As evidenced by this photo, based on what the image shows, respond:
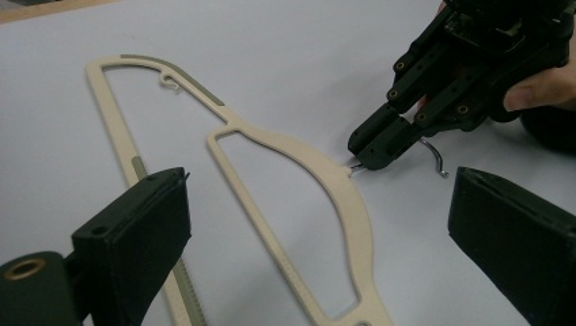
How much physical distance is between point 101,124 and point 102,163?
0.136 feet

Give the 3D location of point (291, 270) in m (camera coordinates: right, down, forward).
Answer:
(0.002, 0.057, 0.156)

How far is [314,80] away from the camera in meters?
0.28

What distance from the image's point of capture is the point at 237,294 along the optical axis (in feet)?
0.48

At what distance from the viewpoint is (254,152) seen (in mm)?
211

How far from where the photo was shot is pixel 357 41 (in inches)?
13.56

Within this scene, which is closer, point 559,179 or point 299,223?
point 299,223

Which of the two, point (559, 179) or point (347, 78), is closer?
point (559, 179)

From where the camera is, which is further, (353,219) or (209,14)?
(209,14)

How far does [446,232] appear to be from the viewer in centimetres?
18.0

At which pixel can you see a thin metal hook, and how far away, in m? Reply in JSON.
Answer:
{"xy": [436, 152], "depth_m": 0.226}

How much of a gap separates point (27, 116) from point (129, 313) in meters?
0.23

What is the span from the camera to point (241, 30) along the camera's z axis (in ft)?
1.11

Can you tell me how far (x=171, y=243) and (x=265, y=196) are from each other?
0.357ft

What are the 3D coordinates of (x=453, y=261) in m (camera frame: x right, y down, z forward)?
(0.094, 0.057, 0.168)

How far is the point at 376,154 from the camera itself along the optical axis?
0.20m

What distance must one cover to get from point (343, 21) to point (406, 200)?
27.9cm

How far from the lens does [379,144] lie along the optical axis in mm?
195
